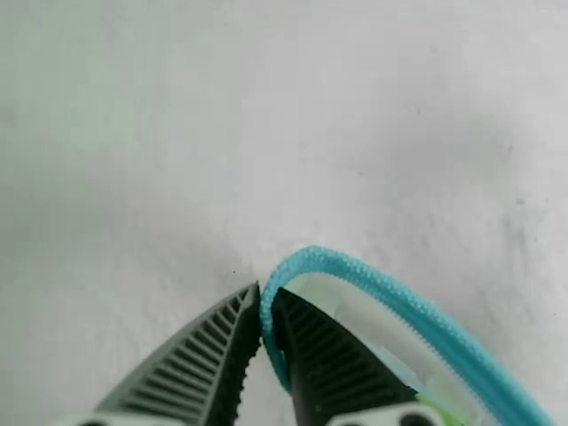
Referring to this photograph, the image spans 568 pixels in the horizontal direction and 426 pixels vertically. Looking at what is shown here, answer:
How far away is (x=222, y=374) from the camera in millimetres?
90

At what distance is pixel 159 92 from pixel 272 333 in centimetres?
27.0

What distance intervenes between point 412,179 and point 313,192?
81 millimetres

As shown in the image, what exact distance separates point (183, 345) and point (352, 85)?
0.953 feet

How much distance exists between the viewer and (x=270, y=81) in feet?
1.103

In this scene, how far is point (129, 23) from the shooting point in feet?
1.117

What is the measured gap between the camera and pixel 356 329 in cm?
27.4

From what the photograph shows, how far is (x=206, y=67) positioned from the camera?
33.6cm

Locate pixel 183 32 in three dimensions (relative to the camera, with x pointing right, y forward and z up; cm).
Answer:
(-8.6, 34.1, 15.3)

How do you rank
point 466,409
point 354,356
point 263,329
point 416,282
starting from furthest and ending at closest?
point 416,282 → point 466,409 → point 263,329 → point 354,356

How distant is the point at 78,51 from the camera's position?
1.096ft

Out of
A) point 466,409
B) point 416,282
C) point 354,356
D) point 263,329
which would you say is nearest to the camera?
point 354,356

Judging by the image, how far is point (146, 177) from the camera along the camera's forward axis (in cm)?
31.8

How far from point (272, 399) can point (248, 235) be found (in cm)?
12.1

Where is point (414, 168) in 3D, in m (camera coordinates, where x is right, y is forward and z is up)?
(0.106, 0.327, 0.036)

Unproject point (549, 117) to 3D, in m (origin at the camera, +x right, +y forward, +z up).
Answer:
(0.225, 0.340, 0.080)

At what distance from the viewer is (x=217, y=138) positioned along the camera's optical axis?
326 mm

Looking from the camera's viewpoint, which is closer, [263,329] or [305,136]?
[263,329]

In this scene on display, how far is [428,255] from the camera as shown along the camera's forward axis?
31.5 cm

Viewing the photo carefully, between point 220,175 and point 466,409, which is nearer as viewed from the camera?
point 466,409

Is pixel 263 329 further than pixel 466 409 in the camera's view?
No

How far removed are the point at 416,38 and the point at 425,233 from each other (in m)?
0.171

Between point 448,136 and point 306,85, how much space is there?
0.411ft
